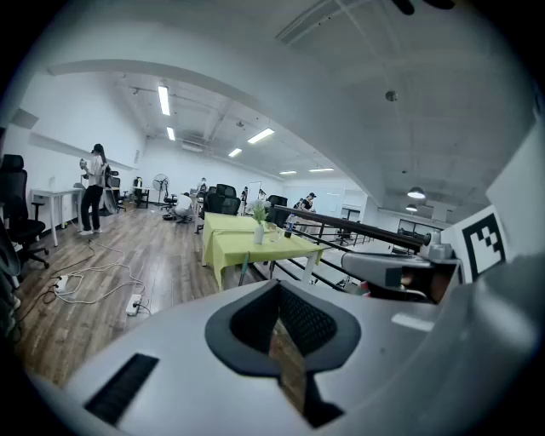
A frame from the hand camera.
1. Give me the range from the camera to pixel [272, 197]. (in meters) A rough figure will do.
~2.0 m
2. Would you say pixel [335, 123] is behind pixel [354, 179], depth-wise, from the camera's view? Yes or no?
No
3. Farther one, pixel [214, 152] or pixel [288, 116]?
Pixel [214, 152]
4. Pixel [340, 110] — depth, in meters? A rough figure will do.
~1.5 m
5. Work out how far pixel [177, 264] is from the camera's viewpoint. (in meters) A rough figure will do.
~1.4 m
